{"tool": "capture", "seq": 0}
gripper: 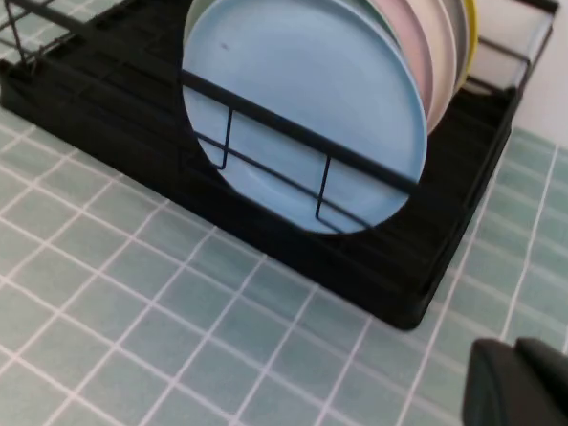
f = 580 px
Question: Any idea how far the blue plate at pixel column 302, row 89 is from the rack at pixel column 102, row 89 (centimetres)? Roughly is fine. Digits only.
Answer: 24

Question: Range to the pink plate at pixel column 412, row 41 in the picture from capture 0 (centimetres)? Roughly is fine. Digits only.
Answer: 38

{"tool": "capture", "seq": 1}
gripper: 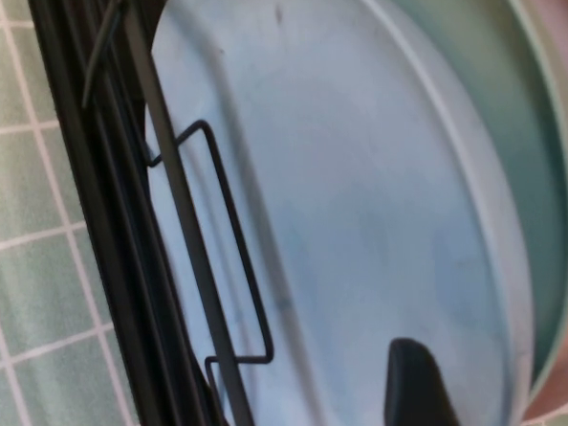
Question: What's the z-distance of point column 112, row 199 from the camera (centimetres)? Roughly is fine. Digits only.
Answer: 26

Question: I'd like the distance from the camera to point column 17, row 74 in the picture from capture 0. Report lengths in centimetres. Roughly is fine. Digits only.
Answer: 50

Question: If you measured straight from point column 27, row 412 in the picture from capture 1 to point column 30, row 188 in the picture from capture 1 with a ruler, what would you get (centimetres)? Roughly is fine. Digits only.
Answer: 10

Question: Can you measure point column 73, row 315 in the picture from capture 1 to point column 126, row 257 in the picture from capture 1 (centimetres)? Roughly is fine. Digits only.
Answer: 3

